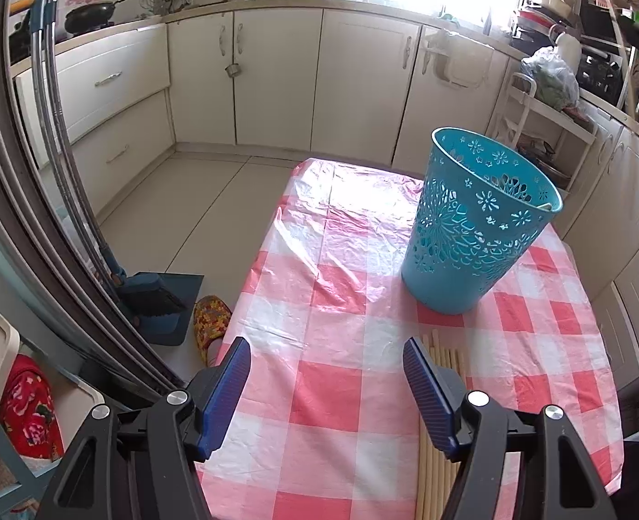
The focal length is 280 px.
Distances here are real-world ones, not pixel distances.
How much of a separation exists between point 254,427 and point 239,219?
2.948 ft

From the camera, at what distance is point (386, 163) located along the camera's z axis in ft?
3.933

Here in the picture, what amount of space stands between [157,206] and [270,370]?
3.552ft

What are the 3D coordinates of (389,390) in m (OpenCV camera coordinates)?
(0.059, 0.110, 0.215)

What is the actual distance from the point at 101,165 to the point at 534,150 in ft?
5.570

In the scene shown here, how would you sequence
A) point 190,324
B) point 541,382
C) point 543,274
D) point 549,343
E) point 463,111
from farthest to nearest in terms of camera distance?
point 463,111, point 190,324, point 543,274, point 549,343, point 541,382

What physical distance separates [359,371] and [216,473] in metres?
0.145

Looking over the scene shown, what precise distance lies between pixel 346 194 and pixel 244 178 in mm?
912

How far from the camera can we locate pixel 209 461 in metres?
0.156

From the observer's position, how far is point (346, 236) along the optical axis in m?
0.339

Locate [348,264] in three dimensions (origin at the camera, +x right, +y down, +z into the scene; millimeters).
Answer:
(32, 5, 309)

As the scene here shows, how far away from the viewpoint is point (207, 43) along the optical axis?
873 millimetres

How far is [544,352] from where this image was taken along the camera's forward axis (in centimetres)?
24.0

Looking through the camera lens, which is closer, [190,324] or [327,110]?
[190,324]

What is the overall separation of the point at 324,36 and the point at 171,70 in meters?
0.726

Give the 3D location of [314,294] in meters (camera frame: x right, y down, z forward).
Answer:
(-0.005, 0.034, 0.277)

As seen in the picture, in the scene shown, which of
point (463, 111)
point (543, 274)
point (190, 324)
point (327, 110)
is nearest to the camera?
point (543, 274)

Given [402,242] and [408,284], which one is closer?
[408,284]

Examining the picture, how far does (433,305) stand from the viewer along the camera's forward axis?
27.2 cm

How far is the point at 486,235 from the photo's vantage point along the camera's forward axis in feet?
0.610

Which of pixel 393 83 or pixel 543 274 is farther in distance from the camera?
pixel 393 83

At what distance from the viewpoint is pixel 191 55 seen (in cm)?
91.3

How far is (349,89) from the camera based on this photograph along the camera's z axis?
0.978 m
